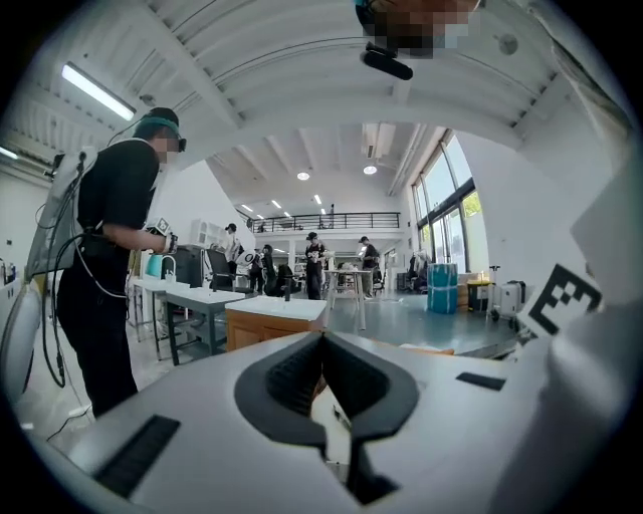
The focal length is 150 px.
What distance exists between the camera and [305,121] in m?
1.374

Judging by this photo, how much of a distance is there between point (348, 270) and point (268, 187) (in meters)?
6.946

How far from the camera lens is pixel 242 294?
1331 mm

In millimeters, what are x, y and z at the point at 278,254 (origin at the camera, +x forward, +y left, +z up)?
(7852, 2230, 138)

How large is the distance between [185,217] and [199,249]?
63.00 inches

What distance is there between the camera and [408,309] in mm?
2793

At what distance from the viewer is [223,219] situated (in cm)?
415.2

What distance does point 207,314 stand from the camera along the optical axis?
0.920 m

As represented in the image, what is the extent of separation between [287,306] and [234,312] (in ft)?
1.171

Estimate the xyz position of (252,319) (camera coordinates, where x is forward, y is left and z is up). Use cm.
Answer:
(84.6, 41.8, -38.5)

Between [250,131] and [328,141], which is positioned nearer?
[250,131]

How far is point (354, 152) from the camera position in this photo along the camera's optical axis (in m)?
5.291

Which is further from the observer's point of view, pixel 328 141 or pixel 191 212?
pixel 328 141

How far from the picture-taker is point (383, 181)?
6.310 m

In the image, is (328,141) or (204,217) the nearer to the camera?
(204,217)

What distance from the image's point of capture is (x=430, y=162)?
12.999ft

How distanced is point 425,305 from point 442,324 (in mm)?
1503

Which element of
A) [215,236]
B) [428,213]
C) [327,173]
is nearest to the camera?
[215,236]

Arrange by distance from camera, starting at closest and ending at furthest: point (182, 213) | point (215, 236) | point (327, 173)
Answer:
point (182, 213) → point (215, 236) → point (327, 173)

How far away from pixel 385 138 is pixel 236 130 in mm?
4842

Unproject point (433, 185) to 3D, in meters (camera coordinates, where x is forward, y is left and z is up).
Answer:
(4.091, -3.748, 2.402)

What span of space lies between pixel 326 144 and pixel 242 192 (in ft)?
16.138

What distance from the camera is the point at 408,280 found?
17.534ft
